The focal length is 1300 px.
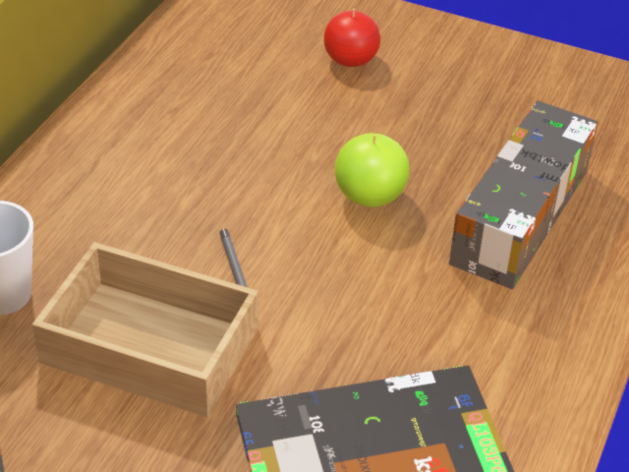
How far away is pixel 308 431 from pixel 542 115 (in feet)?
1.475

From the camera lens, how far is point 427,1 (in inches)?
110.67

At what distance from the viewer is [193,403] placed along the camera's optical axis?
112.9cm

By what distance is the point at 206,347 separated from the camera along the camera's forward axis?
1.190 meters

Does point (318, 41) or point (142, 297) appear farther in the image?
point (318, 41)

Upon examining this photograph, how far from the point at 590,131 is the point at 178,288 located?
45.6cm

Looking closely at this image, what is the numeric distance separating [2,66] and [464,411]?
62.1cm

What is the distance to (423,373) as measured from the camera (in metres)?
1.158

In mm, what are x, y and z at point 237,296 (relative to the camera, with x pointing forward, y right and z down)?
(1184, -70, 55)

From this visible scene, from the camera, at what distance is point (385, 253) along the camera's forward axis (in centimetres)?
129.2

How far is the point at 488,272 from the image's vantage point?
1.261 m

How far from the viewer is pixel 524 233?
121.7 cm

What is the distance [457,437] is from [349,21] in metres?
0.567

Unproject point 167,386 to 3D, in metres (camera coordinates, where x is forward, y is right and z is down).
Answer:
(1.127, -0.127, 0.130)

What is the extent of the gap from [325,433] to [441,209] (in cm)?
32.9

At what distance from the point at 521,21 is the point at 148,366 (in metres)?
1.839

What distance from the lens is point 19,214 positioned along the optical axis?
1.203 meters

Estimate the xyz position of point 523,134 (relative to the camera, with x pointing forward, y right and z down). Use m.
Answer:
(1.326, 0.213, -0.104)

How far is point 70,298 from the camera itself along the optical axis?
118.7cm
